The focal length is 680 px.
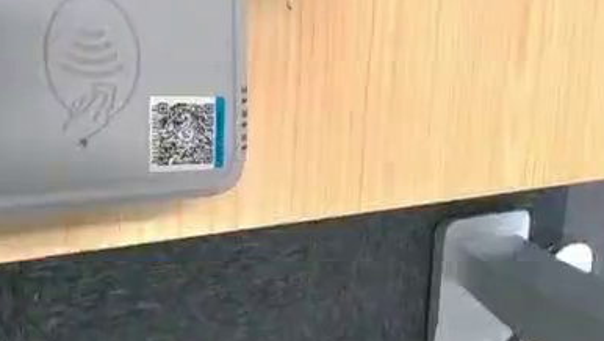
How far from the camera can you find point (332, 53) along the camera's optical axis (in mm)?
269

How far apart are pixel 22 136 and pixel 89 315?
917 millimetres

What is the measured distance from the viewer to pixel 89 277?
1.016 meters

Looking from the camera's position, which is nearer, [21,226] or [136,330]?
[21,226]

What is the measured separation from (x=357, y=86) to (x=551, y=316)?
3.711ft

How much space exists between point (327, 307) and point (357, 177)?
41.21 inches

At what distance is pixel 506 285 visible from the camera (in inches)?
53.34

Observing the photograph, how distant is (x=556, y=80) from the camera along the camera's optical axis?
35.6 centimetres

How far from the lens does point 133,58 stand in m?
0.190

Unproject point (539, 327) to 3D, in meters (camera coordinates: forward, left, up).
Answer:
(1.288, -0.452, -0.302)

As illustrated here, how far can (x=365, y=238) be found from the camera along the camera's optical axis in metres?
1.325

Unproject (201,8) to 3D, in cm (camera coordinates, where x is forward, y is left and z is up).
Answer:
(20.1, 3.0, 4.7)

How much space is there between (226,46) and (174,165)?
3.9cm

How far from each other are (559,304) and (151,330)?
747 millimetres

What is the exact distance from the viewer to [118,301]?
1049 mm

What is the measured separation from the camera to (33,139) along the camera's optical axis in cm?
17.8

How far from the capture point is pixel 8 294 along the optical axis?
952 mm

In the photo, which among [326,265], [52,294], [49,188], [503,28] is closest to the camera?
[49,188]

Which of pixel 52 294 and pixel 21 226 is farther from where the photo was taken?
pixel 52 294

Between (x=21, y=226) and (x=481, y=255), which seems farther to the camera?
(x=481, y=255)

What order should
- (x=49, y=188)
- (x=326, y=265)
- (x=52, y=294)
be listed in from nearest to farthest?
(x=49, y=188) < (x=52, y=294) < (x=326, y=265)

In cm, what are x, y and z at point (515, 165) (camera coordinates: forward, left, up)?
(34.6, -10.8, 0.2)
